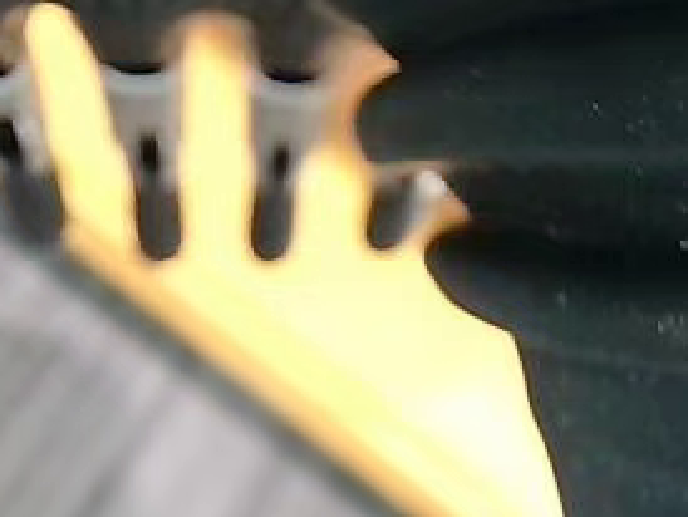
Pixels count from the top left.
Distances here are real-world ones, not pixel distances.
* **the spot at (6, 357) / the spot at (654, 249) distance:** 0.55 m
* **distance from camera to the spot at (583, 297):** 0.07 m
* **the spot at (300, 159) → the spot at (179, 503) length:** 0.49 m
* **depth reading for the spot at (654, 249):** 0.07 m
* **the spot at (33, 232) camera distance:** 0.16 m
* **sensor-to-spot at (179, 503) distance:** 0.57 m
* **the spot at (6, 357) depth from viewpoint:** 0.54 m
